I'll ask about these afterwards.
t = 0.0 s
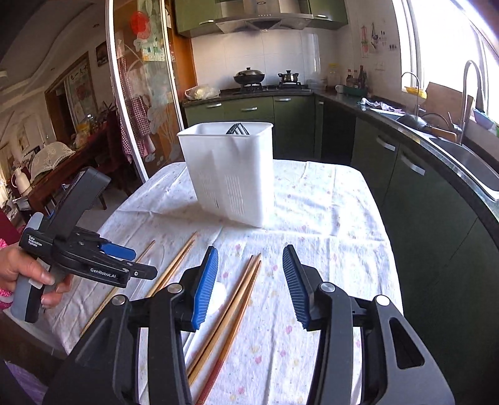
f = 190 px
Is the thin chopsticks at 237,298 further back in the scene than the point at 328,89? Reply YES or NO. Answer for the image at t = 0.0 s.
NO.

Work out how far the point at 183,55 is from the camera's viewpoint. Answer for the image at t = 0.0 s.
~154cm.

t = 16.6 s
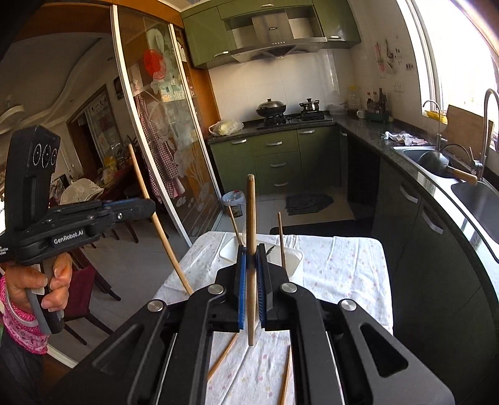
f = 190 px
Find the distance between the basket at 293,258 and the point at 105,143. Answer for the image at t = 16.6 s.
~387cm.

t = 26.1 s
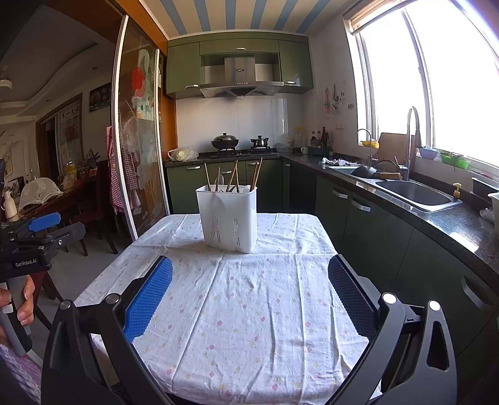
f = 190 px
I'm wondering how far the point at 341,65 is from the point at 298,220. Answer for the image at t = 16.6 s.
~189cm.

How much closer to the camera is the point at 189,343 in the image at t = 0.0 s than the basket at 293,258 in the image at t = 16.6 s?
12cm.

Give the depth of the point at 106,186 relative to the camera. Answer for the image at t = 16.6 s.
~171cm.

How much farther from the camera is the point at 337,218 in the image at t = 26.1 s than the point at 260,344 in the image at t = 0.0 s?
76cm.

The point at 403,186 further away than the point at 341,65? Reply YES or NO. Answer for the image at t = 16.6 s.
NO.

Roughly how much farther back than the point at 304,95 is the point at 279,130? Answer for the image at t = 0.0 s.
~25cm.

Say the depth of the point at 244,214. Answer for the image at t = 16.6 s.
~201cm.

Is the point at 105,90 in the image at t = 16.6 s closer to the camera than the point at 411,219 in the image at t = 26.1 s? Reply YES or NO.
NO.

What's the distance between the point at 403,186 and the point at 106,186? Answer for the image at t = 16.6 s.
~248cm.

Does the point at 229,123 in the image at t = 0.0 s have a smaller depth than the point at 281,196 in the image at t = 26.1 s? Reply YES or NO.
YES.

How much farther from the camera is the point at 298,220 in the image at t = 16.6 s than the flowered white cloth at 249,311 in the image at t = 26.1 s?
142cm.

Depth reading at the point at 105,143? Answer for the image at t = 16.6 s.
~273cm.

